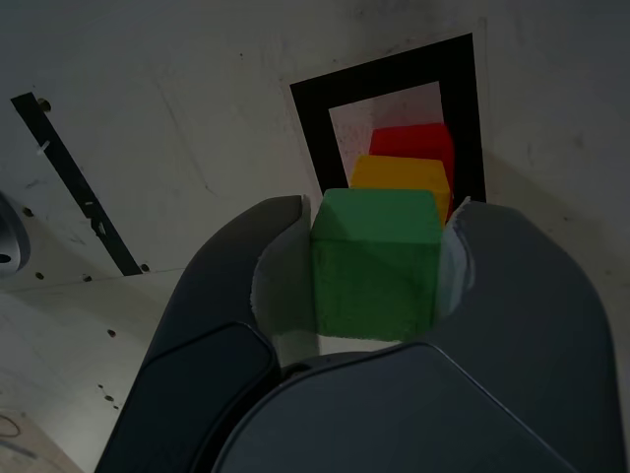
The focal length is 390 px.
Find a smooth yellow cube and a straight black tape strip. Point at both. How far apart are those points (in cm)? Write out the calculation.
Smooth yellow cube: at (375, 171), depth ≈ 17.6 cm
Straight black tape strip: at (25, 103), depth ≈ 25.7 cm
Gap across the image ≈ 23.1 cm
Depth gap = 25.7 - 17.6 = 8.1 cm
Total distance = sqrt(gap across the image^2 + depth gap^2) = sqrt(23.1^2 + 8.1^2) = 24.5 cm
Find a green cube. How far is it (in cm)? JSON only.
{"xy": [361, 271], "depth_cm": 10.7}
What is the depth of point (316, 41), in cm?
20.4
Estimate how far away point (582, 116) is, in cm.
19.7
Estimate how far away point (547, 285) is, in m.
0.070
